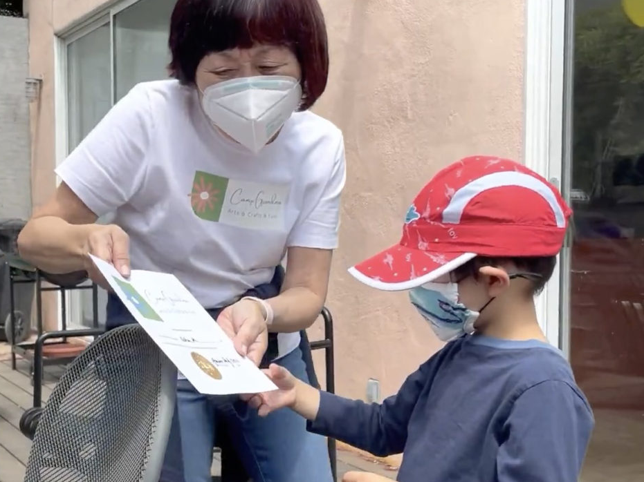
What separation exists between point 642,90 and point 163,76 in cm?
380

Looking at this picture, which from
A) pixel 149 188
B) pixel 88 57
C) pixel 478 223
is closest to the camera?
pixel 478 223

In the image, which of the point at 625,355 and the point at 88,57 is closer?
the point at 625,355

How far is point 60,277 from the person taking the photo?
532 cm

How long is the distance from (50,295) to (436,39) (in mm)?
5801

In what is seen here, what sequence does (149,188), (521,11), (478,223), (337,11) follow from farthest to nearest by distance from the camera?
(337,11), (521,11), (149,188), (478,223)

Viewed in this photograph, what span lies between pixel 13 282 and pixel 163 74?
1.95 meters

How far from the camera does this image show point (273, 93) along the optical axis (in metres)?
1.61

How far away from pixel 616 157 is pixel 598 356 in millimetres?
756

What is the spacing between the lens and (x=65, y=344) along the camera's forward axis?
21.4 ft

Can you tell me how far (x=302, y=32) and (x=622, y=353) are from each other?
2115 millimetres

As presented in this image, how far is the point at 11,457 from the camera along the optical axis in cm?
425

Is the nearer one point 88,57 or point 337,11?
point 337,11

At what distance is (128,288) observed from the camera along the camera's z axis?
124 cm

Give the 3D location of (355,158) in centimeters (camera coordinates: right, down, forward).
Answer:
(16, -40, 410)

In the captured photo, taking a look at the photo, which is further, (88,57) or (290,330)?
(88,57)

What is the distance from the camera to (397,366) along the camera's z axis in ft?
12.6

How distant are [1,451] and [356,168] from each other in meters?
2.29

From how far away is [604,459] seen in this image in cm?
319

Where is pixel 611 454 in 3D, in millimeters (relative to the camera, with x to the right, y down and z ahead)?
(1081, 798, 3192)

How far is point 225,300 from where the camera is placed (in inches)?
65.4

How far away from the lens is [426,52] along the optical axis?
3640 millimetres

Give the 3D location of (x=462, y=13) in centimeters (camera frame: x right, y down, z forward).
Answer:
(57, -92, 344)
